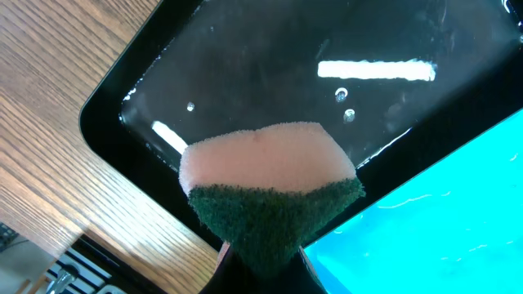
> Is the sponge at column 270, row 182 too wide for fingers limited to a 0.08 metres opening? True or false?
false
> Where the sponge at column 270, row 182 is the reference, is the black tray at column 485, row 102 right or left of it in the photo?
right
> Looking at the black tray at column 485, row 102, would the sponge at column 270, row 182 have to come closer to the camera or go farther from it to end up there?
farther
